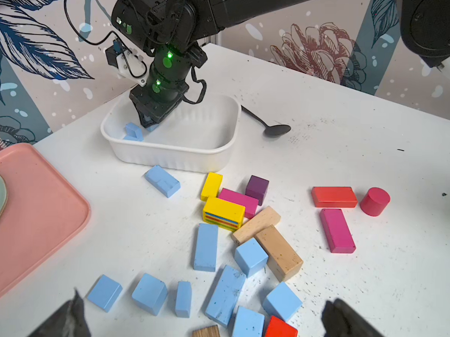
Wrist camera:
(1) how far is the white ribbed plastic tub at (189, 138) away from the gripper tips
[mm]
Solution: 439 millimetres
(2) How far are the gripper fingertips from the light blue block at (222, 303)? [mm]
Solution: 232 millimetres
(3) What's the distance from my viewpoint to the pink tray at (45, 213)? [mm]
Solution: 411 millimetres
(4) Is the pink tray at (45, 213) on the gripper's right or left side?
Solution: left
